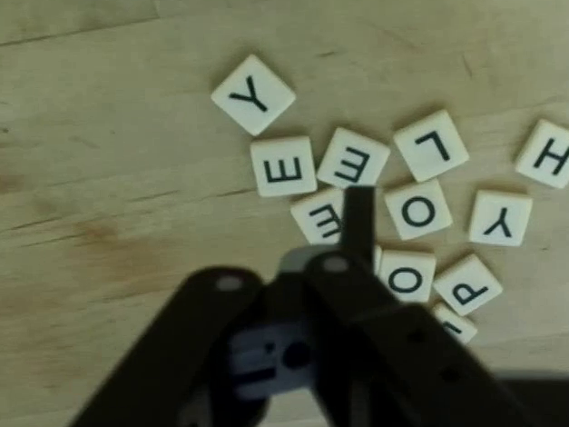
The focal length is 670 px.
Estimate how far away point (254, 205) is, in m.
0.222
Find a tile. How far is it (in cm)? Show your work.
Location: (251, 95)
Endpoints: (230, 74), (275, 119)
Apparent size = sqrt((275 - 230)^2 + (119 - 74)^2) = 64 px
Real size: about 1.9 cm
Depth = focal length * real size / apparent size = 670 * 1.9 / 64 = 19.9 cm
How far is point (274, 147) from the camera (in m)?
0.209
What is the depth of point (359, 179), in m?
0.215
